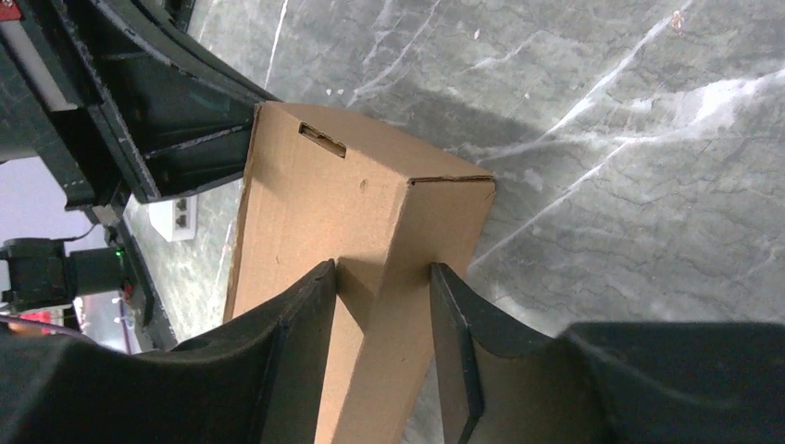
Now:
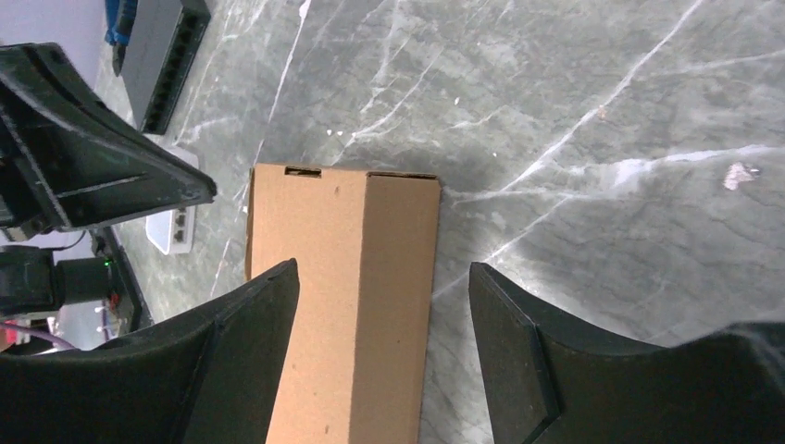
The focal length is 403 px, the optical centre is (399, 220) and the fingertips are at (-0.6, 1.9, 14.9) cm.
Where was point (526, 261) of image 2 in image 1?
[571, 229]
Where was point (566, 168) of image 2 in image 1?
[626, 104]
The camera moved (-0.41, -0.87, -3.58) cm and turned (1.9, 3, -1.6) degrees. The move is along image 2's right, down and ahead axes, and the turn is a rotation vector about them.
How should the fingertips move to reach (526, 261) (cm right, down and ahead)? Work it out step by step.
Same point in image 1: (571, 229)
Lens distortion: small
Corrected for the turn = (571, 229) rotated by (-1.9, -3, 1.6) degrees = (546, 246)
Disparity in x = 546 - 526 = 20 px
Pixels from centre = 546 - 399 = 147 px
Depth = (focal length · move right - pixels from centre · move ahead) / disparity = (403 · (-0.41) - 147 · (-3.58)) / 20 = (-165.23 - (-526.26)) / 20 = 361.03 / 20 = 18.1 cm
Right of the camera = (x - centre x) · depth / focal length = (526 - 399) · 18.1 / 403 = 5.7 cm
Down from the camera = (y - centre y) · depth / focal length = (261 - 220) · 18.1 / 403 = 1.8 cm
From the fingertips = (right, down, depth) - fingertips = (5.7, 1.8, 18.1) - (-0.6, 1.9, 14.9) = (6.3, -0.1, 3.2) cm
Is that point where the fingertips would close? no
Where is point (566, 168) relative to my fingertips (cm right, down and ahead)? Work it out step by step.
Same point in image 1: (626, 104)
Lens distortion: small
Corrected for the turn = (626, 104) rotated by (-1.9, -3, 1.6) degrees = (600, 127)
Disparity in y = 127 - 168 = -41 px
Pixels from centre = 127 - 220 = -93 px
Depth = (focal length · move down - pixels from centre · move ahead) / disparity = (403 · (-0.87) - (-93) · (-3.58)) / (-41) = (-350.61 - 332.94) / (-41) = -683.55 / (-41) = 16.7 cm
Right of the camera = (x - centre x) · depth / focal length = (566 - 399) · 16.7 / 403 = 6.9 cm
Down from the camera = (y - centre y) · depth / focal length = (168 - 220) · 16.7 / 403 = -2.2 cm
From the fingertips = (right, down, depth) - fingertips = (6.9, -2.2, 16.7) - (-0.6, 1.9, 14.9) = (7.5, -4.1, 1.8) cm
Is that point where the fingertips would close? no
